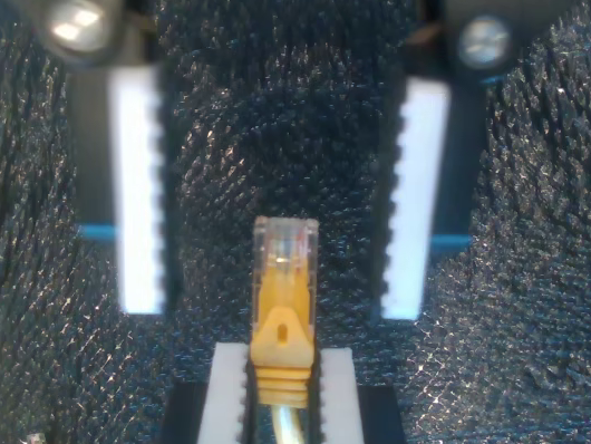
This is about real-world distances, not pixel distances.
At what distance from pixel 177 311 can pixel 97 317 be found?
49 mm

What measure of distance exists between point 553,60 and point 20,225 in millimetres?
323

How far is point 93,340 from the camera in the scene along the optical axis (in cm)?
40.5

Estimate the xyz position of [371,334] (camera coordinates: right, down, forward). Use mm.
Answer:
(45, 66, 400)

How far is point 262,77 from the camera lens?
0.395m

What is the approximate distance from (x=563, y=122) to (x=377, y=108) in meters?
0.106

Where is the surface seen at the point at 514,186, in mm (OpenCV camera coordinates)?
(127, -20, 396)

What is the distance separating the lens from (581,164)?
1.287 feet

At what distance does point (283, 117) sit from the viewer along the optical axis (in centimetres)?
39.5

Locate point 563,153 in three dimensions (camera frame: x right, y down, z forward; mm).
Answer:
(153, -39, 392)

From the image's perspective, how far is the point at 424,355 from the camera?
40.2 cm

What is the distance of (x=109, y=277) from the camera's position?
402 millimetres

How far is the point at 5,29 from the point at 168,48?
93mm

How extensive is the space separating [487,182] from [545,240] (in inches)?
1.86

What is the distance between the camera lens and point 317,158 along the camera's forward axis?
0.393m

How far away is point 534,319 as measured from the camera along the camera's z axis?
397 millimetres

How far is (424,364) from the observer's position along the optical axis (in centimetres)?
40.2

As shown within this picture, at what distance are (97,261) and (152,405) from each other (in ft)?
0.297
